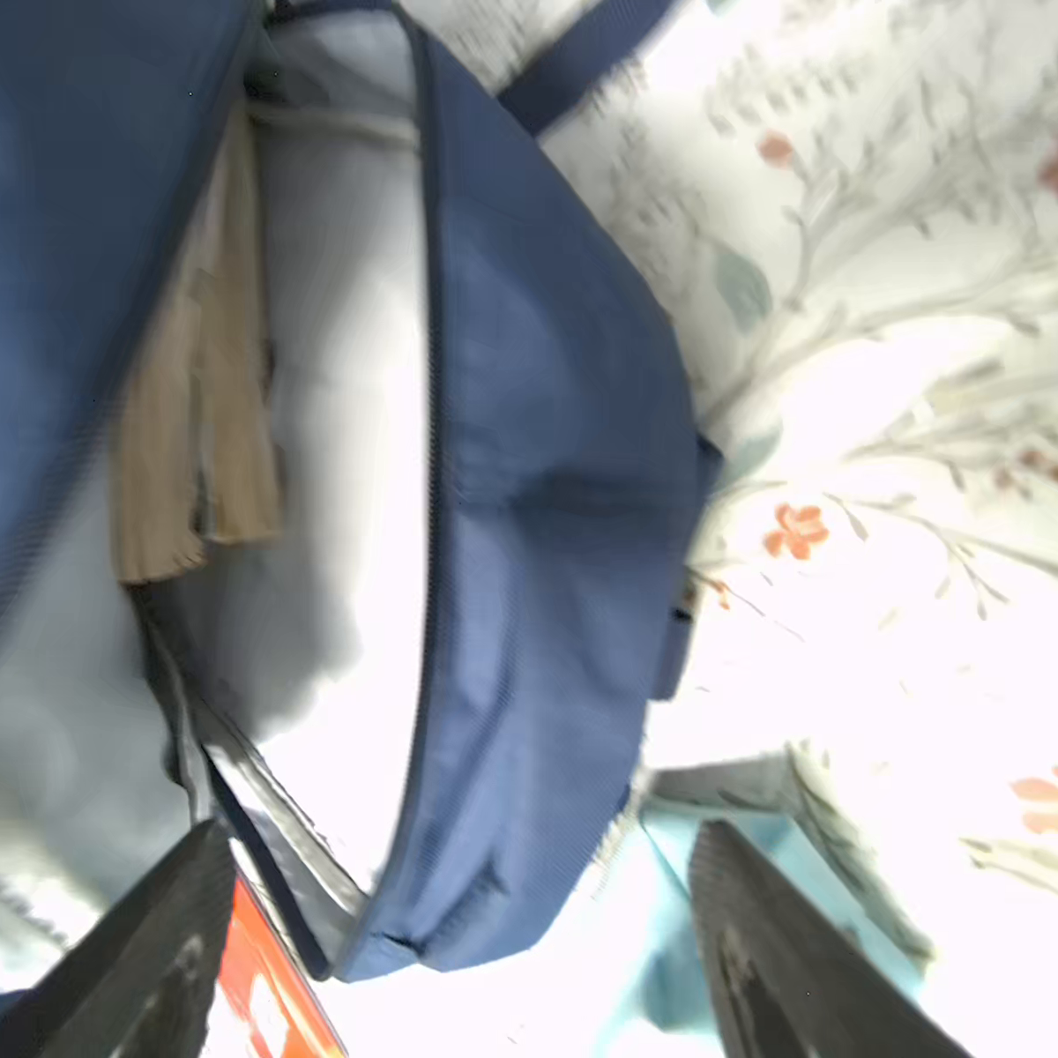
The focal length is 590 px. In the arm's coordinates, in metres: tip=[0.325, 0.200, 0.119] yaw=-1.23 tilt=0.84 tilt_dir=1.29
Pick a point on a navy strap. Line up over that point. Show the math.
Navy strap: pixel (564, 75)
Spot straight below the gripper: (728, 704)
Gap right in the image ≈ -0.055 m
Gap up in the image ≈ 0.195 m
Image right, in the arm's axes = (cos(yaw), sin(yaw)) = (cos(-1.23), sin(-1.23)) = (0.334, -0.942)
Image up, in the arm's axes = (-sin(yaw), cos(yaw)) = (0.942, 0.334)
Move = gap right * image right + gap up * image up = -0.055 * (0.334, -0.942) + 0.195 * (0.942, 0.334) = (0.165, 0.117) m
Target = tip + move = (0.325, 0.200) + (0.165, 0.117) = (0.490, 0.317) m
Distance to move = sqrt(0.165^2 + 0.117^2) = 0.202 m
Lined up already (within 0.02 m)? 0.202 >= 0.02, so no
